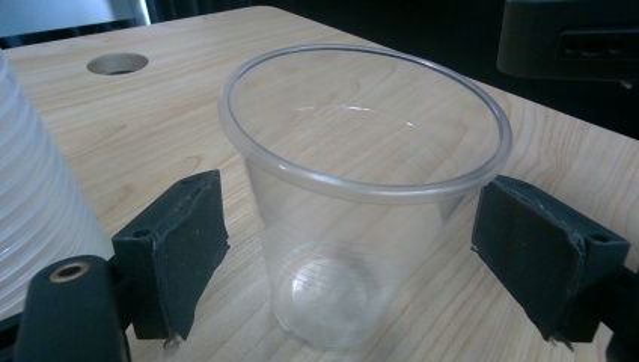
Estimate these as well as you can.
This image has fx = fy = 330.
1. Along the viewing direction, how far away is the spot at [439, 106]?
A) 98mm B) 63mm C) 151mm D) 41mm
A
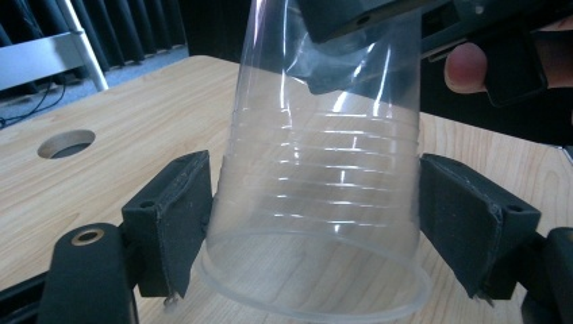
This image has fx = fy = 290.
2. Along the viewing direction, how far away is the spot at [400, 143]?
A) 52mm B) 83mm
B
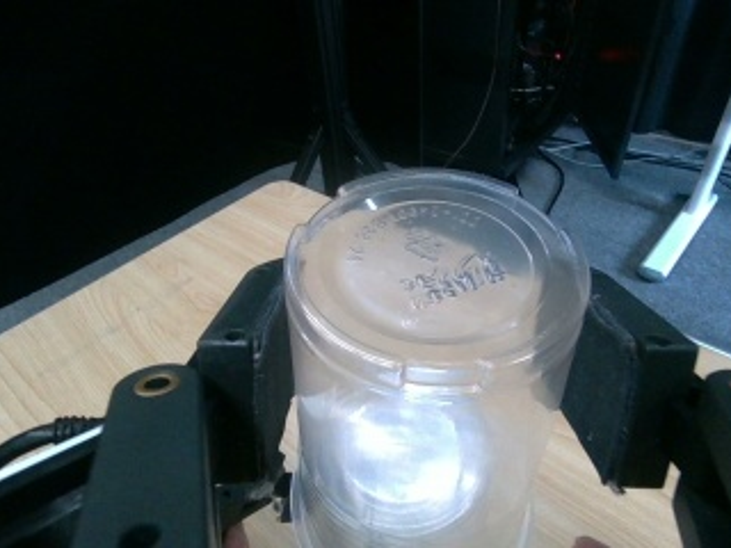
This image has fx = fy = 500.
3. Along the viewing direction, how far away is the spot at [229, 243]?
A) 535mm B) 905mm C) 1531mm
A
